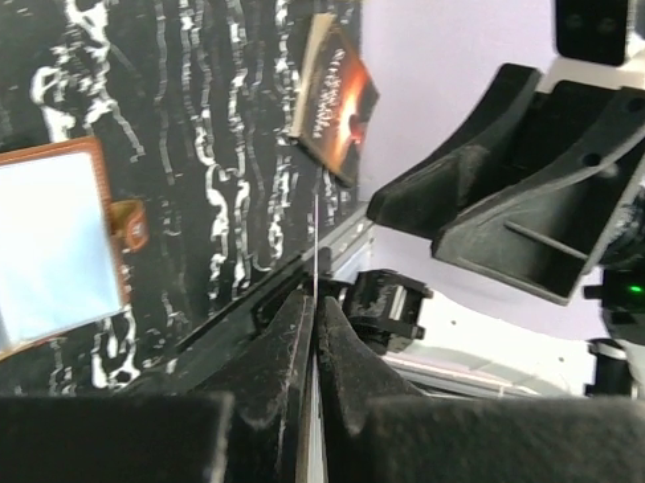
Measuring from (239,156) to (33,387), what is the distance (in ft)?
0.823

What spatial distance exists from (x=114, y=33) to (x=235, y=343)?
0.987 ft

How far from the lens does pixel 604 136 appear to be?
0.223m

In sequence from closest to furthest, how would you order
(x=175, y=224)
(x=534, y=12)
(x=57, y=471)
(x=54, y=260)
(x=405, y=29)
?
1. (x=57, y=471)
2. (x=54, y=260)
3. (x=175, y=224)
4. (x=534, y=12)
5. (x=405, y=29)

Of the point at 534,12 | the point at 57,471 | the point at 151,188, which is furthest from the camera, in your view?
the point at 534,12

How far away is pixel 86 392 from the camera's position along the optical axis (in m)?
0.331

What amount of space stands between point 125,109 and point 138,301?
132 millimetres

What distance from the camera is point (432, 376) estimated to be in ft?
2.657

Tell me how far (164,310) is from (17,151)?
176 mm

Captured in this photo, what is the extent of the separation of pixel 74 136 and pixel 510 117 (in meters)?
0.239

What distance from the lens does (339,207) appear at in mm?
734

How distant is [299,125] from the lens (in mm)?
557

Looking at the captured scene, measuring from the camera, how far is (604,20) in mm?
249

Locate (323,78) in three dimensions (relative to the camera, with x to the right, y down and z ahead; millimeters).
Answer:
(2, -187, 593)

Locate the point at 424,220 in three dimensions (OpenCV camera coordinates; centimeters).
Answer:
(4.9, -1.0, 24.8)

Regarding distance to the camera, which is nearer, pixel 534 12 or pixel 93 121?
pixel 93 121

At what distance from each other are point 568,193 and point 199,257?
0.958 feet

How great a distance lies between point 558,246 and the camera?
230 mm

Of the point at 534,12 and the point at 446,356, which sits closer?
the point at 446,356

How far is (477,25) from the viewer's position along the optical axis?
70.1 centimetres

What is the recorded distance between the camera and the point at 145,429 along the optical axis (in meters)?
0.032

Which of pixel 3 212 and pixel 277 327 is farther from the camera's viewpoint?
pixel 3 212

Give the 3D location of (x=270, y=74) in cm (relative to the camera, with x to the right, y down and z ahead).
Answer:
(-5.0, -16.1, 49.8)
